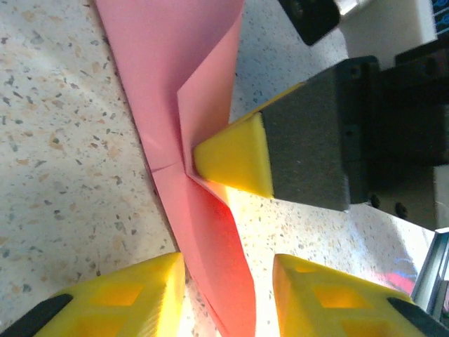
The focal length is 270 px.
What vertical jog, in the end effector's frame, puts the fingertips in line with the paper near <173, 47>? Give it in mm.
up: 64 millimeters
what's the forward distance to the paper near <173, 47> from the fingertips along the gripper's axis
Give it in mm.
88 millimeters
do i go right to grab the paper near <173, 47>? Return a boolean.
false
